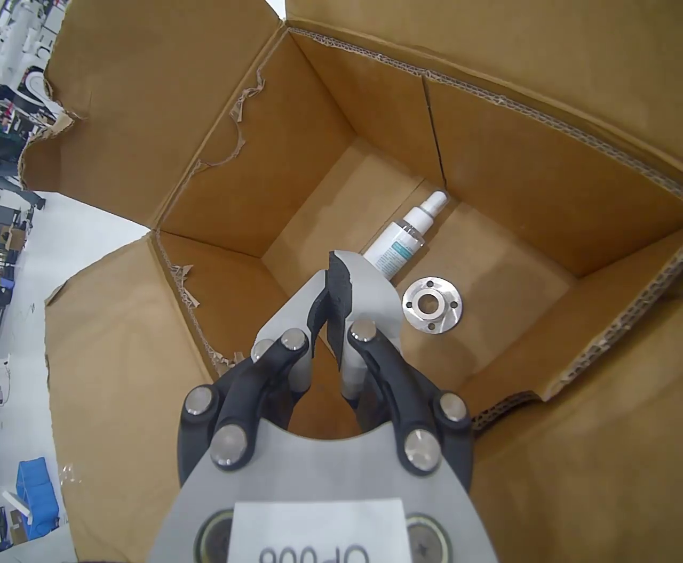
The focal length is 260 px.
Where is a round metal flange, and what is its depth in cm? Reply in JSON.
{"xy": [433, 304], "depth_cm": 25.4}
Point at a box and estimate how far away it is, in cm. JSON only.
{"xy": [264, 145], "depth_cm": 26.7}
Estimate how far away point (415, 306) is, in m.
0.252
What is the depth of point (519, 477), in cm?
8.9
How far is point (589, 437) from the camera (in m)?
0.079
